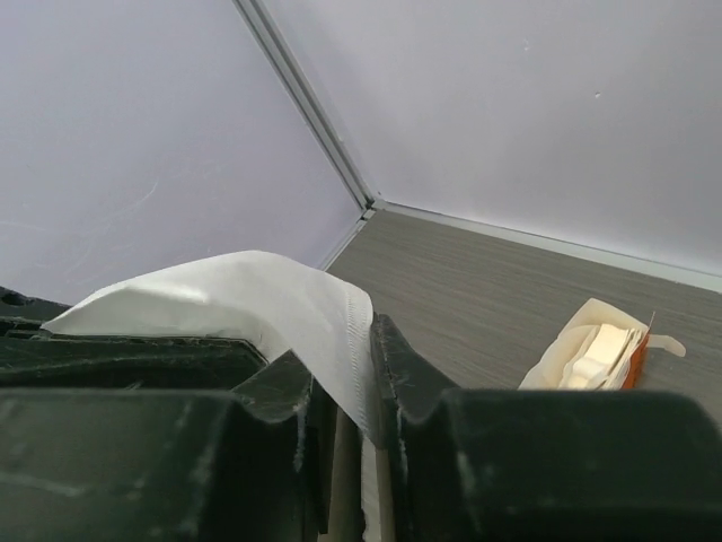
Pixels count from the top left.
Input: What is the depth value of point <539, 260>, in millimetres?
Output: Maybe 638 millimetres.
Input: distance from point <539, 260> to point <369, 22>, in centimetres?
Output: Somewhere around 39.9 centimetres.
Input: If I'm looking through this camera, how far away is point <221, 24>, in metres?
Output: Close to 0.652 metres.
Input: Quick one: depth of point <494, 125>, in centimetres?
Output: 56.8 centimetres, roughly.
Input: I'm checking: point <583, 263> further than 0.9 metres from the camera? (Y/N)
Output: N.
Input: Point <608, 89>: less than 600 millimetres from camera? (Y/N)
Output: Y.
